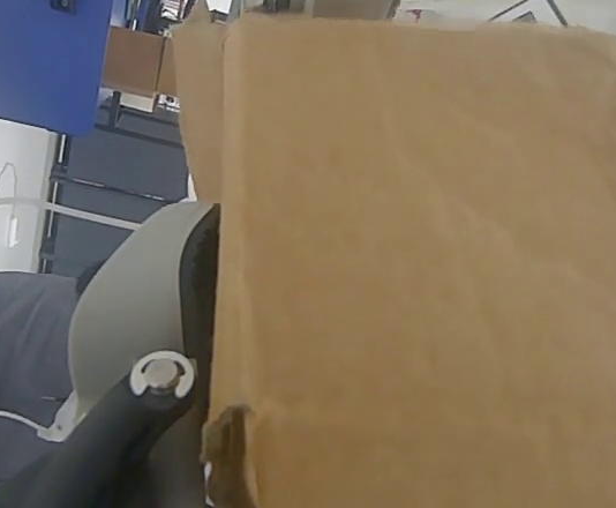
Q1. Next: depth of pixel (2, 79) minus depth of pixel (496, 375). [meters] Leave out the unit.
A1. 0.501

Q2. What's the camera's distance to the carton panel seen at (532, 400), in meters? Leave out the unit.
A2. 0.070

Q3. Give the depth of pixel (511, 102) relative to the camera. [meters] Leave out the unit.
A3. 0.106

Q4. Depth to pixel (277, 298), please. [meters] Leave out the unit.
A4. 0.074

Q5. I need to know: is pixel (90, 182) nearer the camera than pixel (436, 179) is?
A5. No

Q6. Find the depth of pixel (107, 185). [meters] Leave out the unit.
A6. 3.728

